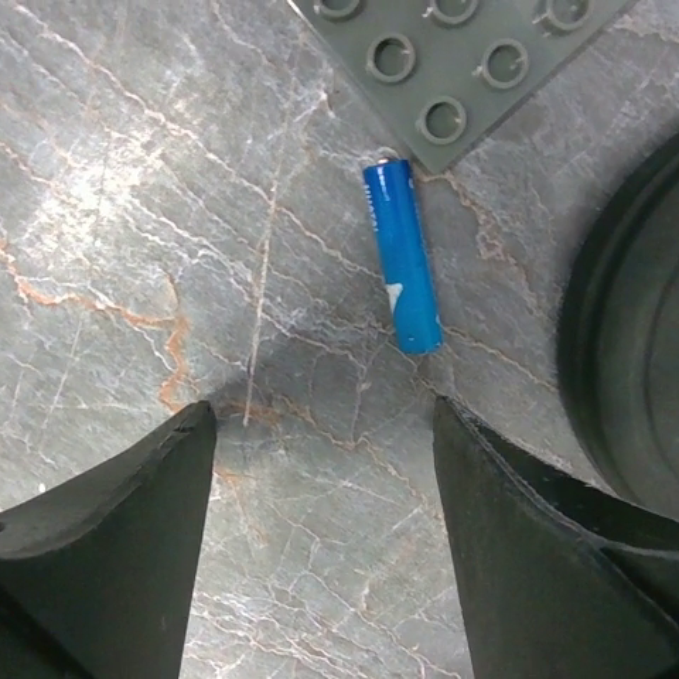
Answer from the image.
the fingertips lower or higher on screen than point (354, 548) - higher
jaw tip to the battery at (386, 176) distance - 5.7 centimetres
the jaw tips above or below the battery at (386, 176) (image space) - below
